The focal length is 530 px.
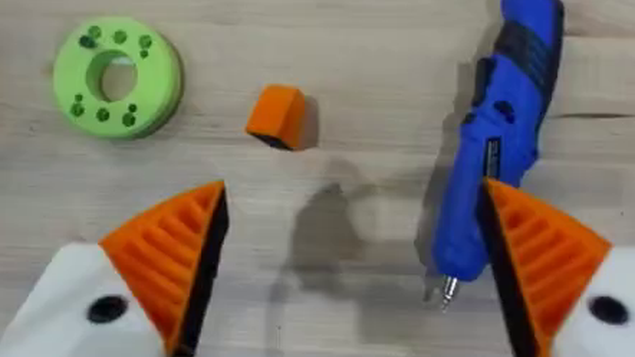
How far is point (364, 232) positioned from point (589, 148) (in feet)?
0.572

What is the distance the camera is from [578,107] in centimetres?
37.3

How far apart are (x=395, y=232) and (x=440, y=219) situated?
4.2 centimetres

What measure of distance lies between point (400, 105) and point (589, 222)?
0.526 ft

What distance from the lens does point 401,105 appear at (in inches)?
15.13

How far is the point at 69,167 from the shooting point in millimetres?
405

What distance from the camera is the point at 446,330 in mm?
374

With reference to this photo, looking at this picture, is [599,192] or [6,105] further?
[6,105]

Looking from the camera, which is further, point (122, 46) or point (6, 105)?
point (6, 105)

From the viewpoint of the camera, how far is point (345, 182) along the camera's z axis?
386mm

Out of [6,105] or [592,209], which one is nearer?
[592,209]

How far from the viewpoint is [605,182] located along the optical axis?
368 millimetres

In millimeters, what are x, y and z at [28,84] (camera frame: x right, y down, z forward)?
(-220, -72, 411)

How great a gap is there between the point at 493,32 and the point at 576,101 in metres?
0.079

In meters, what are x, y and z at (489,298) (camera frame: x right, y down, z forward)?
(0.123, 0.086, 0.372)

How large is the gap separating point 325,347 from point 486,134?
0.188 m

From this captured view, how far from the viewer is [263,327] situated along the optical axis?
386mm

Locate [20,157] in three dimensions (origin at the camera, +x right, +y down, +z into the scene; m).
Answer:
(-0.223, -0.016, 0.409)

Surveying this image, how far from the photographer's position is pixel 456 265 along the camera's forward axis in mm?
336

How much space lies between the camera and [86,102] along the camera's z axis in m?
0.384

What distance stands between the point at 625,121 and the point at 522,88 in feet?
0.312
